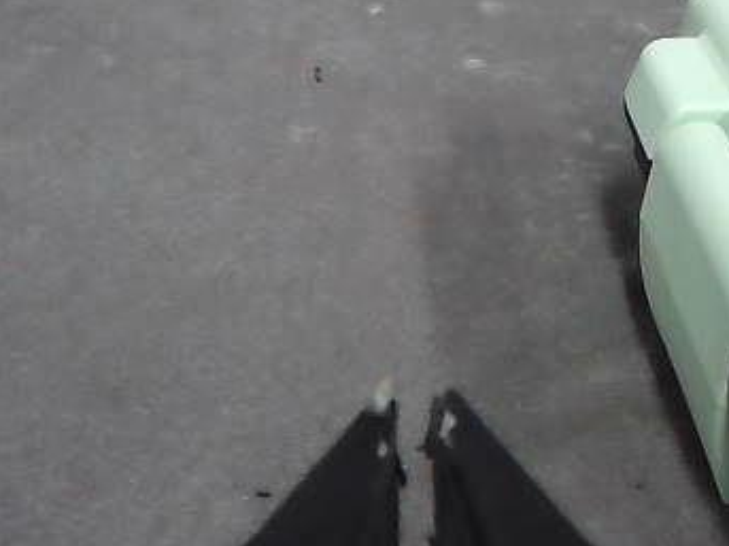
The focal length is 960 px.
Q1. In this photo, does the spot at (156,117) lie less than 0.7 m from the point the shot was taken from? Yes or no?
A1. yes

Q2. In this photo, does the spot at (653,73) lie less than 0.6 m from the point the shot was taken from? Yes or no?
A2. yes

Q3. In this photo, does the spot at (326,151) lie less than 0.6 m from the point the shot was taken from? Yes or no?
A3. yes

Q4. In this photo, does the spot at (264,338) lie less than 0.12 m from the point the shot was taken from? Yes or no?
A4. no

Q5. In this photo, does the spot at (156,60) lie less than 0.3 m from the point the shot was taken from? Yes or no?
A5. no

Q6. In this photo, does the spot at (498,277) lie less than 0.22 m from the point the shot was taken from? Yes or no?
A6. no

